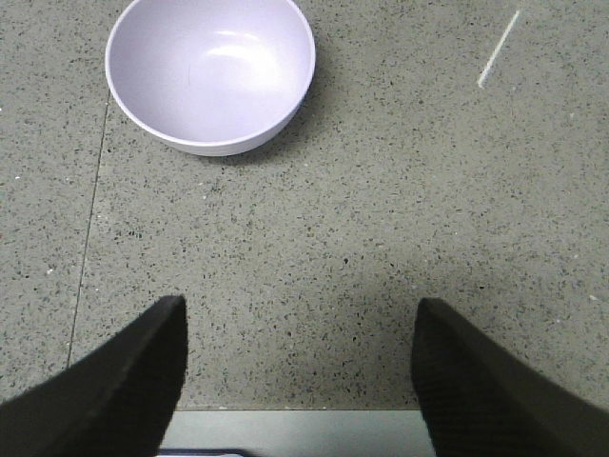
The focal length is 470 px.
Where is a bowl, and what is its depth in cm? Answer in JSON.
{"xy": [208, 72], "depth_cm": 35.0}
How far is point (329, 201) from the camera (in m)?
0.331
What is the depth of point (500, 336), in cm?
30.3
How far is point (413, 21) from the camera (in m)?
0.385
